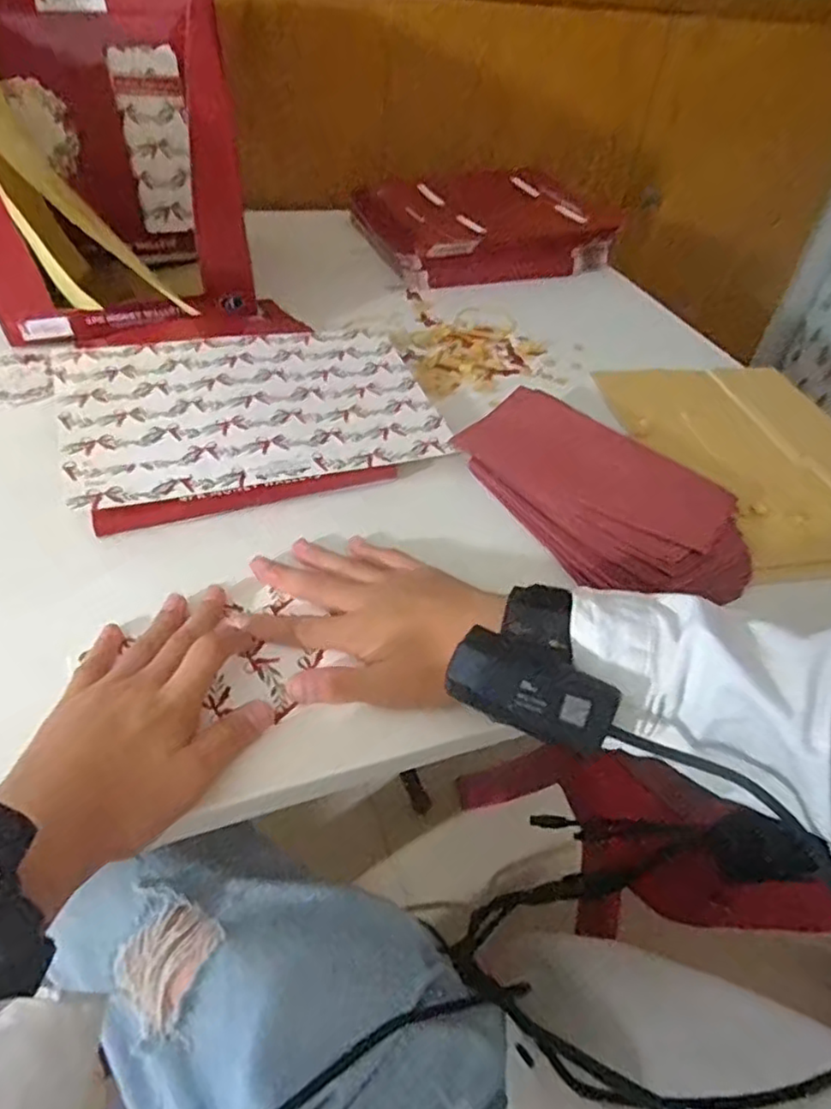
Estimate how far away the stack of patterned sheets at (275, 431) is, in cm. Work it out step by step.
Endpoints: (58, 447), (435, 406)
Actual size ~ 27.5 cm
Size in pixels = sqrt((435 - 58)**2 + (447 - 406)**2) = 379 px
Focal length ~ 660 px
Depth = focal length * actual size / size in pixels = 660 * 27.5 / 379 = 47.9 cm
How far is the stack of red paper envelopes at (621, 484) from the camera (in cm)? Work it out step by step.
Endpoints: (456, 434), (745, 588)
Actual size ~ 22.5 cm
Size in pixels = sqrt((745 - 456)**2 + (588 - 434)**2) = 327 px
Depth = focal length * actual size / size in pixels = 660 * 22.5 / 327 = 45.4 cm
